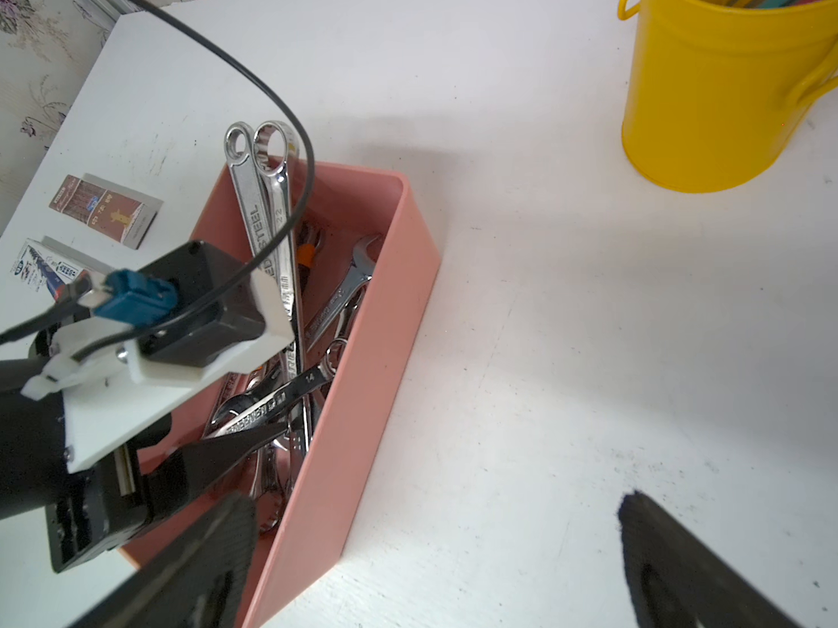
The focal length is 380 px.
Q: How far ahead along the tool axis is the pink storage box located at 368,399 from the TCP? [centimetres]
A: 11.9 cm
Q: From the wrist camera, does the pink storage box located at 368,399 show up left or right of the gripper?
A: left
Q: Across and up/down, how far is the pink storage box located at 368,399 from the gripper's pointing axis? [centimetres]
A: 3.5 cm to the left, then 6.7 cm down
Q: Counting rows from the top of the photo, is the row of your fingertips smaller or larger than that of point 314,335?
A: larger
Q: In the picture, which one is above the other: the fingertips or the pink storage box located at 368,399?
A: the pink storage box located at 368,399
